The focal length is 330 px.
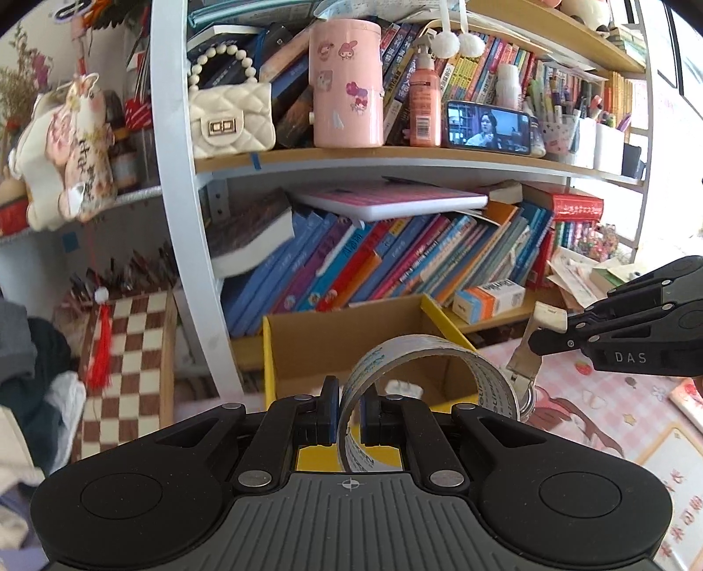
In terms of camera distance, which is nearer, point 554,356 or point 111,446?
point 111,446

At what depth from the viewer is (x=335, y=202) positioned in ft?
1.28

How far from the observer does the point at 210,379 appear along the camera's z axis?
1.679 ft

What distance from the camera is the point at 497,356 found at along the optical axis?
1.720ft

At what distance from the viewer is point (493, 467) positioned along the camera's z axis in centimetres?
6.1

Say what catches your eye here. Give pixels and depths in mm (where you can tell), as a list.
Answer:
- chessboard (132, 360): 356 mm
- tape roll (440, 356)
- box (281, 352): 467 mm
- phone (488, 128): 404 mm
- pink canister (345, 84): 304 mm

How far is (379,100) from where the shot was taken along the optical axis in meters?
0.33

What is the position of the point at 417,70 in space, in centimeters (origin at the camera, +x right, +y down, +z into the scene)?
(8.8, -31.5, 35.4)

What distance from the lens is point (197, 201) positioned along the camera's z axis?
0.34m

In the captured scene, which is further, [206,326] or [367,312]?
[367,312]

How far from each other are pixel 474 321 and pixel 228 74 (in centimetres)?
53.8

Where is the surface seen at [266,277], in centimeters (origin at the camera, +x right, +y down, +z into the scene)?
(-13.2, -4.0, 49.1)

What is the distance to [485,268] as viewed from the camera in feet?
1.92

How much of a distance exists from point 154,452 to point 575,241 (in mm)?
831

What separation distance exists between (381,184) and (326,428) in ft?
1.71

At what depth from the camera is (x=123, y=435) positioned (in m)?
0.30

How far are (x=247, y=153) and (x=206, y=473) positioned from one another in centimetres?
36.0

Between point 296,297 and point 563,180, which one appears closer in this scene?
point 296,297
